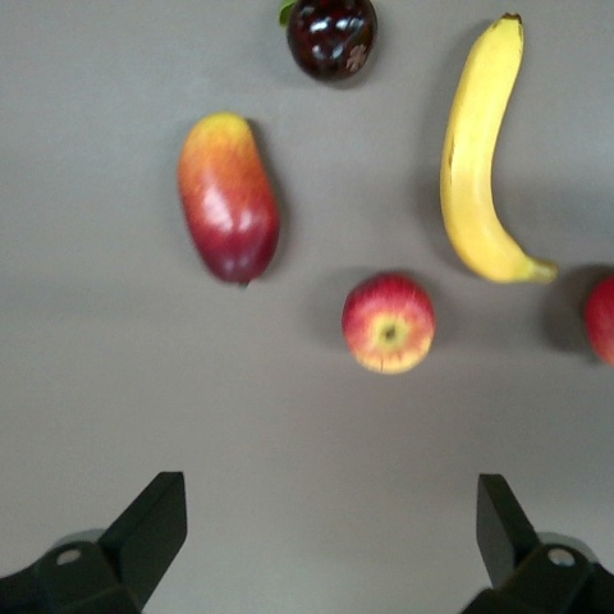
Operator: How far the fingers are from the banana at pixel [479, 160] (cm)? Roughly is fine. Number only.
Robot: 26
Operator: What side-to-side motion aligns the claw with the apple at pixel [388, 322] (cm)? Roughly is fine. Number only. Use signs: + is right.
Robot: +3
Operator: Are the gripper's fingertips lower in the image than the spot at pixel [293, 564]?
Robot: no
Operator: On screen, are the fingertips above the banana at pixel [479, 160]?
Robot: no
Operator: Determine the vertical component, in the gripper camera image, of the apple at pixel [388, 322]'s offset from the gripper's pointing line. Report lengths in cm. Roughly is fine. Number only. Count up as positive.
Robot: +4
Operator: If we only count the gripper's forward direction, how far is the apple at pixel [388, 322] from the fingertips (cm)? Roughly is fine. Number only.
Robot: 19
